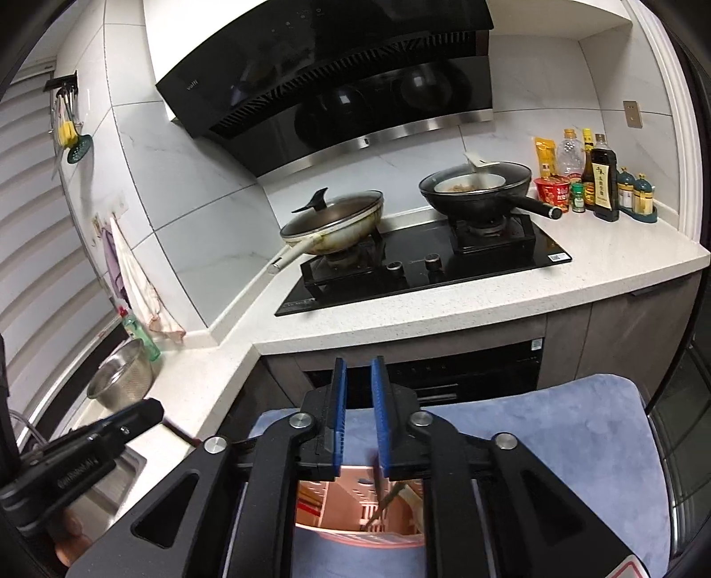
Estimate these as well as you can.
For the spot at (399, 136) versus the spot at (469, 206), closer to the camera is the spot at (469, 206).
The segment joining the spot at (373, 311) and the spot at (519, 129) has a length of 841mm.
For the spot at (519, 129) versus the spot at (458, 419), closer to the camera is the spot at (458, 419).
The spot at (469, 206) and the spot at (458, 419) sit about 474mm from each other.
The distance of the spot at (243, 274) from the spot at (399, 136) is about 687mm.
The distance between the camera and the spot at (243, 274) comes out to 853mm.
